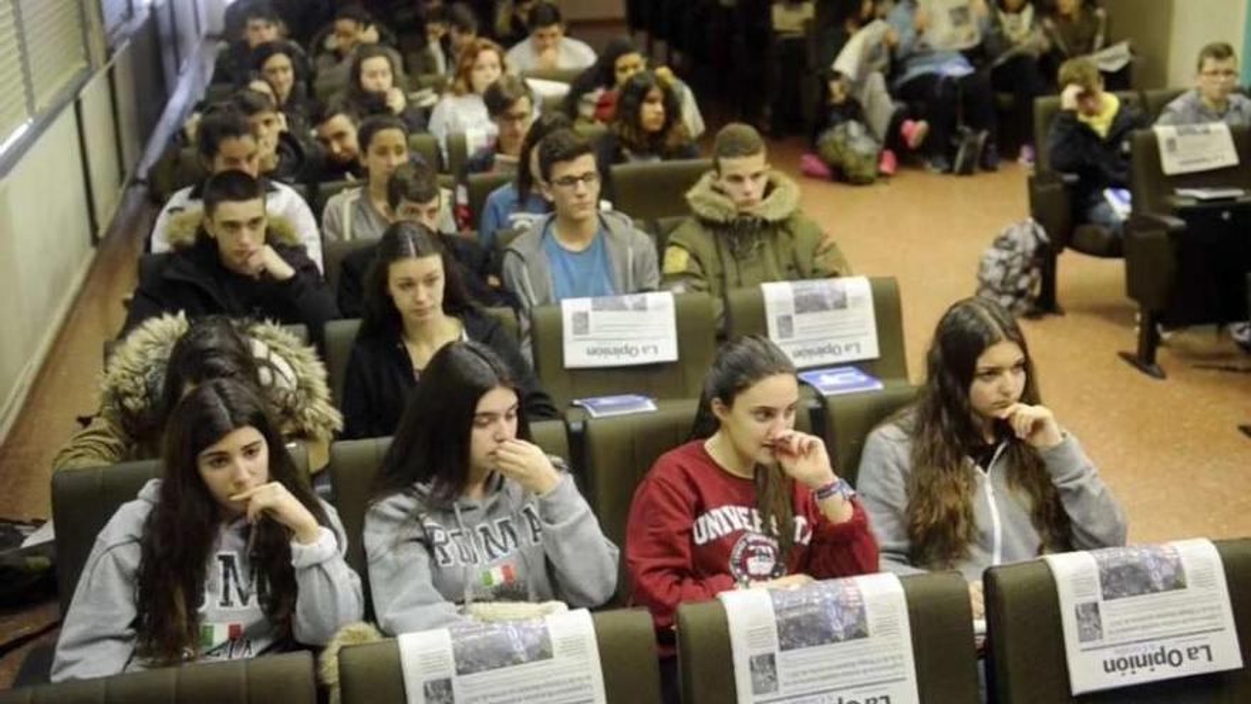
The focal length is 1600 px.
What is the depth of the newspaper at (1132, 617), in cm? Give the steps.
Edge pixels: (1061, 625), (1231, 598)
True size ~ 26.9 cm
Apparent size = sqrt((1231 - 1061)**2 + (625 - 598)**2) = 172 px
Distance = focal length * true size / apparent size = 1600 * 26.9 / 172 = 250.2 cm
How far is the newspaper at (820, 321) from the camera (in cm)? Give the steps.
Edge pixels: (767, 330), (876, 316)
True size ~ 28.1 cm
Apparent size = sqrt((876 - 767)**2 + (330 - 316)**2) = 110 px
Distance = focal length * true size / apparent size = 1600 * 28.1 / 110 = 408.7 cm
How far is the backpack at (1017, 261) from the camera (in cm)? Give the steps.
Edge pixels: (1028, 217), (1011, 313)
True size ~ 38.0 cm
Apparent size = sqrt((1028 - 1011)**2 + (313 - 217)**2) = 97 px
Distance = focal length * true size / apparent size = 1600 * 38.0 / 97 = 626.8 cm
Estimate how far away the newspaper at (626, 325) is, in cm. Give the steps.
Edge pixels: (562, 336), (677, 326)
True size ~ 29.5 cm
Apparent size = sqrt((677 - 562)**2 + (336 - 326)**2) = 115 px
Distance = focal length * true size / apparent size = 1600 * 29.5 / 115 = 410.4 cm
